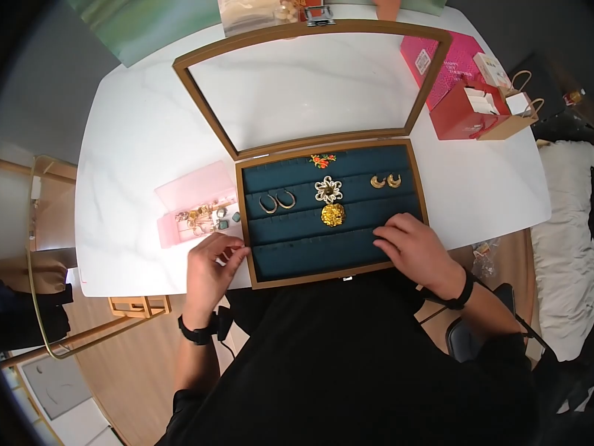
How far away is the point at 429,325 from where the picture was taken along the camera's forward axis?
90.5cm

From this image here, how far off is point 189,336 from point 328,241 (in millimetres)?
300

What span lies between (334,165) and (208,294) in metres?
0.317

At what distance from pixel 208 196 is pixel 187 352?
12.26 inches

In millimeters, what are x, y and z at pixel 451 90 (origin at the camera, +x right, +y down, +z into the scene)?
(294, -267, 314)

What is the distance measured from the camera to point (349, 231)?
0.406 metres

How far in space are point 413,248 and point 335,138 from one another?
0.248 m

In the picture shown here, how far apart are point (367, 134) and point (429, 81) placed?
6.63 inches

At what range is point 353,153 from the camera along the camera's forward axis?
0.421 meters

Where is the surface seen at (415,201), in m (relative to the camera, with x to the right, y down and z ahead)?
(0.226, -0.044, 0.397)

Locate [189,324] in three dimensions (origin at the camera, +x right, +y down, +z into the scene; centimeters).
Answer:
(-18.2, 16.4, 31.9)

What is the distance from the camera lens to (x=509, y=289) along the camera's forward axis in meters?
0.606

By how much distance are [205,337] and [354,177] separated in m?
0.400

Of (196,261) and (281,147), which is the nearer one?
(196,261)

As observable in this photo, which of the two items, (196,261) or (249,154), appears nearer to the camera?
(196,261)

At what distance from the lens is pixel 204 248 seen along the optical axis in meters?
0.327

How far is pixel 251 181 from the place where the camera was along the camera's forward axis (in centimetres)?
43.4

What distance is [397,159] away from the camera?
407mm

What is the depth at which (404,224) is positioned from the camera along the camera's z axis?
12.97 inches

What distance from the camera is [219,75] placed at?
0.467m
